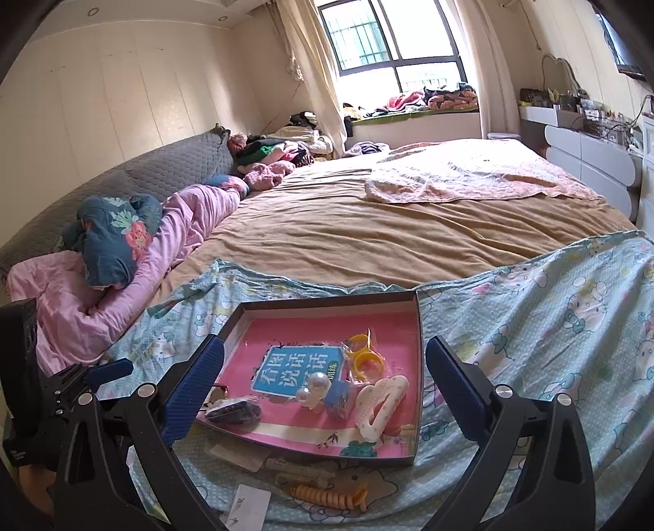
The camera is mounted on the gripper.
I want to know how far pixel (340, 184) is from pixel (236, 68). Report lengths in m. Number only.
2.57
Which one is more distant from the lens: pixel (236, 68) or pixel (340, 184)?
pixel (236, 68)
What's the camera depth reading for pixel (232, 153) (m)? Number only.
1.98
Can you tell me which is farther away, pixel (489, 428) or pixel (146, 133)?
pixel (146, 133)
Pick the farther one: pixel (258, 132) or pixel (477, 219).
pixel (258, 132)
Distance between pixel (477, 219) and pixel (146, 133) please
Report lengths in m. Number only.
2.17
